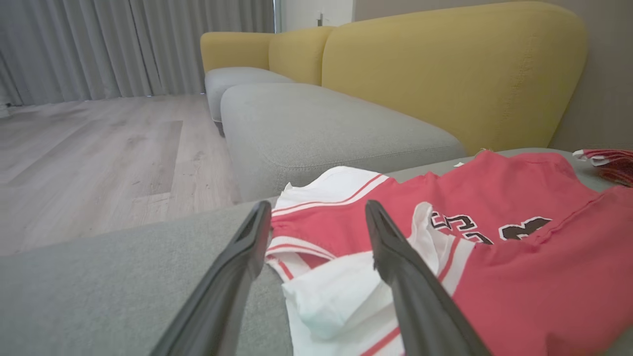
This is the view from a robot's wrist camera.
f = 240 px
Q: Is the surface at [365, 107] at a shallower depth than the surface at [299, 232]?
A: Nope
Q: Please tell me the depth of the surface at [124, 77] as seen from the camera. (in metres) Roughly is fine. Digits only.
A: 2.7
Q: Let me know whether the surface at [223, 152] is farther from the camera than 1 m.
A: Yep
Q: distance from camera to the surface at [152, 68], in metres? Roughly is fine. Digits only.
A: 2.7
Q: Tell me how far into the scene the surface at [129, 29] sits, measured from the camera. (in metres) Roughly is fine. Digits only.
A: 2.5
Q: If I'm looking through this camera, how far away is the surface at [536, 163], in metres? Roughly is fine. Digits only.
A: 0.3
